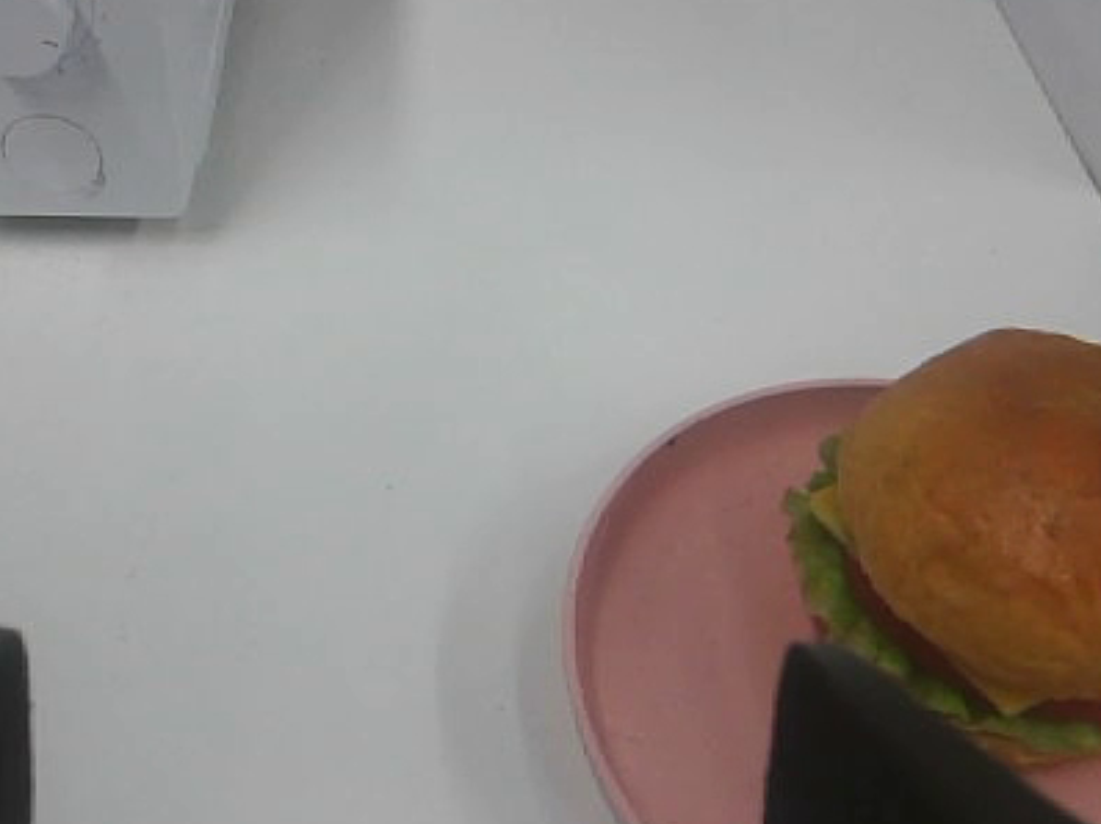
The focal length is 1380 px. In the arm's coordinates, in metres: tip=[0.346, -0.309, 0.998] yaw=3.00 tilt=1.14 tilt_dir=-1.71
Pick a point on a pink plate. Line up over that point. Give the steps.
Pink plate: at (662, 648)
Spot straight below the gripper: below the picture
Offset right in the picture ≈ 0.080 m
Offset up in the picture ≈ 0.155 m
Picture right, in the arm's axes = (cos(yaw), sin(yaw)) = (cos(3.00), sin(3.00)) = (-0.990, 0.141)
Picture up, in the arm's axes = (-sin(yaw), cos(yaw)) = (-0.141, -0.990)
Move = offset right · picture right + offset up · picture up = 0.080 · (-0.990, 0.141) + 0.155 · (-0.141, -0.990) = (-0.101, -0.142) m
Goal = tip + move = (0.346, -0.309) + (-0.101, -0.142) = (0.245, -0.451) m
Distance to move = √((-0.101)² + (-0.142)²) = 0.174 m
Lined up to begin with (within 0.02 m)? 0.174 ≥ 0.02, so no
